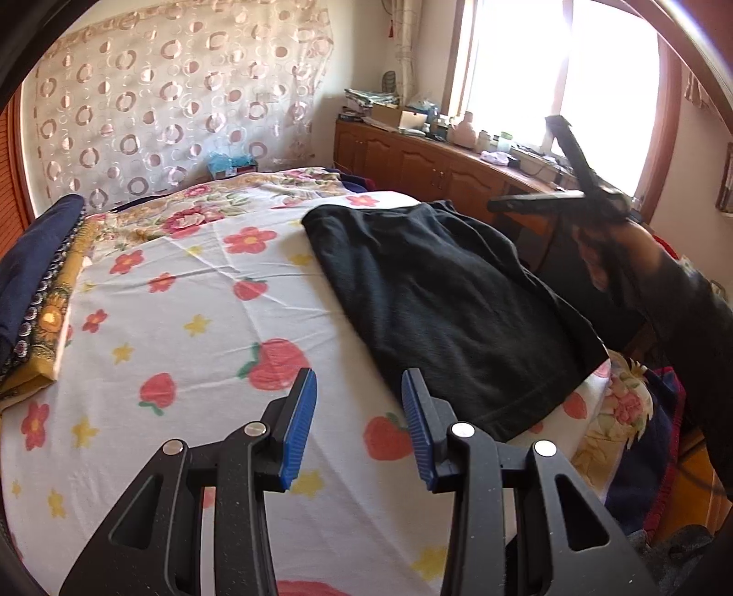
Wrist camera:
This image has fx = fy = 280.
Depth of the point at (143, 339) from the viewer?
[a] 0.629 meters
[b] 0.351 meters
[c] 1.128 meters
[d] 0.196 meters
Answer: [d]
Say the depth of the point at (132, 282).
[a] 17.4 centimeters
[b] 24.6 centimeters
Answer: [b]
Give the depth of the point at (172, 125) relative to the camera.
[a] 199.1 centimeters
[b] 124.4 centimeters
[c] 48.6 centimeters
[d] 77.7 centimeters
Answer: [b]
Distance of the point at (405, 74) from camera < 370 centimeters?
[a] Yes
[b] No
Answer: [a]
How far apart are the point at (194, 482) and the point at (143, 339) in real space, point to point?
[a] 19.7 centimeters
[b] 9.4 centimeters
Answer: [a]
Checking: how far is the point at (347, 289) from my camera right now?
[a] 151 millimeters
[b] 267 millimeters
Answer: [b]
